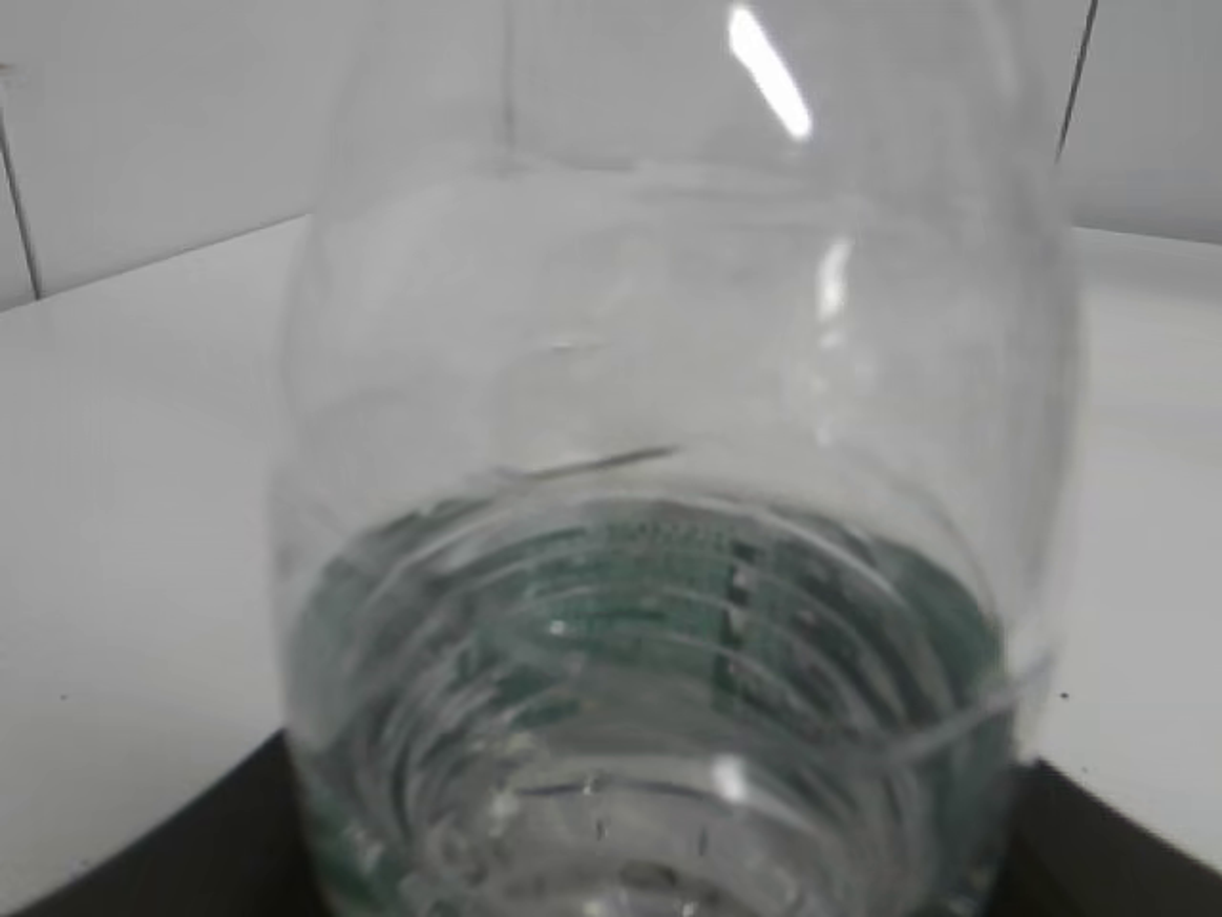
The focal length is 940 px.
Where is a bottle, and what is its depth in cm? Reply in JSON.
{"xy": [680, 358], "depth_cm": 38.7}
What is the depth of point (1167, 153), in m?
0.617
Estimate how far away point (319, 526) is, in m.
0.262
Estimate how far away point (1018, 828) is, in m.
0.077
